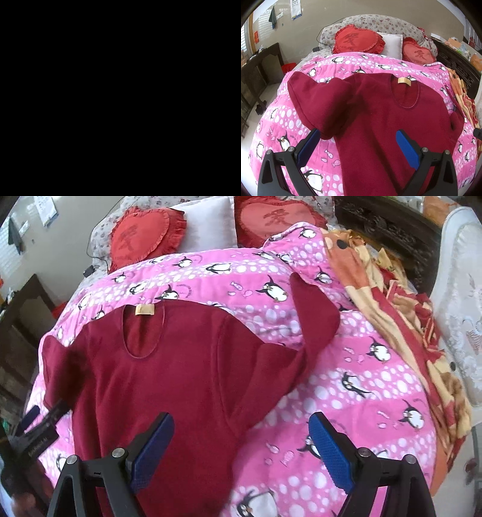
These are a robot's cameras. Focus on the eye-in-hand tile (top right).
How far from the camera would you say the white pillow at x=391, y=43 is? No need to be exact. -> Around 0.61 meters
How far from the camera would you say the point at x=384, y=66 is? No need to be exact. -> Around 0.34 meters
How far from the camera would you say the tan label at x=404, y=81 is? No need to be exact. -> Around 0.25 meters
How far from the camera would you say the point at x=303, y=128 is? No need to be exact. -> Around 0.20 meters
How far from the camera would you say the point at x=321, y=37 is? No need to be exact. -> Around 0.69 meters
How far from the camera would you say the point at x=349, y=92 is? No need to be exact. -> Around 0.20 meters
